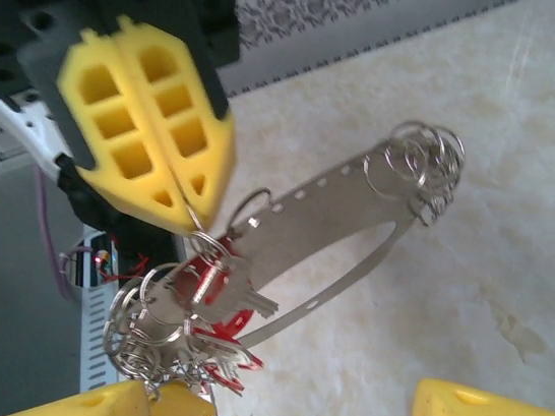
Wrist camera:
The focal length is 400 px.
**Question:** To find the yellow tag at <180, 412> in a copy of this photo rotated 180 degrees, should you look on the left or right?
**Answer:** right

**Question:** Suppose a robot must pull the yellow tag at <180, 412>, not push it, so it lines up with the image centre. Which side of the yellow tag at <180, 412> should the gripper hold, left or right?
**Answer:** right

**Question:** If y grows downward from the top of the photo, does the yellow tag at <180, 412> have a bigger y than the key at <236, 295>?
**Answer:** yes

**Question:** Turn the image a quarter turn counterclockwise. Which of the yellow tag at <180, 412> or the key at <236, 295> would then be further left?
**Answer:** the key

